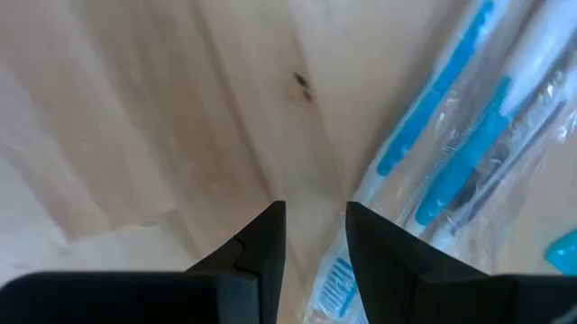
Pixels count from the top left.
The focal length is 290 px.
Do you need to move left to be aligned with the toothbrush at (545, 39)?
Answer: No
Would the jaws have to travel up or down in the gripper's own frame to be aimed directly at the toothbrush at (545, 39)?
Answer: Move the gripper up.
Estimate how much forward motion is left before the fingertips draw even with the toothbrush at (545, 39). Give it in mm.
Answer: I'd say 5 mm.
